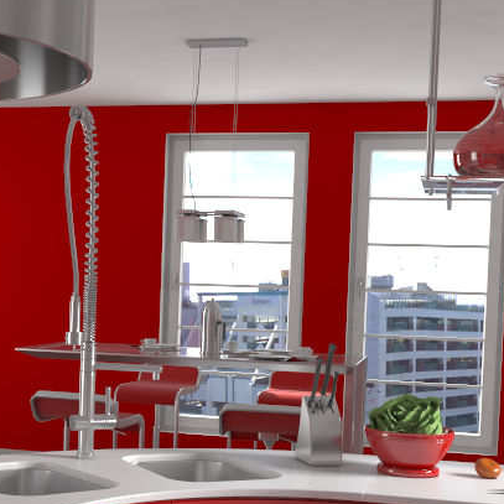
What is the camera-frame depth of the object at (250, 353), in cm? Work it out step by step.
Edges: (227, 352), (273, 352)
Physical size across the view ~ 23.4 cm
Size in pixels = 273 - 227 = 46 px
Focal length ~ 1100 px
Distance = focal length * physical size / size in pixels = 1100 * 23.4 / 46 = 559.6 cm
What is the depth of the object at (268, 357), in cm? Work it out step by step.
Edges: (249, 355), (292, 357)
Physical size across the view ~ 21.3 cm
Size in pixels = sqrt((292 - 249)**2 + (357 - 355)**2) = 43 px
Distance = focal length * physical size / size in pixels = 1100 * 21.3 / 43 = 544.9 cm
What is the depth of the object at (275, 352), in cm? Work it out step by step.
Edges: (252, 352), (293, 352)
Physical size across the view ~ 22.0 cm
Size in pixels = 293 - 252 = 41 px
Distance = focal length * physical size / size in pixels = 1100 * 22.0 / 41 = 590.2 cm
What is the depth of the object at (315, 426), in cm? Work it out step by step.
Edges: (320, 395), (320, 465)
Physical size across the view ~ 19.2 cm
Size in pixels = 465 - 395 = 70 px
Distance = focal length * physical size / size in pixels = 1100 * 19.2 / 70 = 301.7 cm
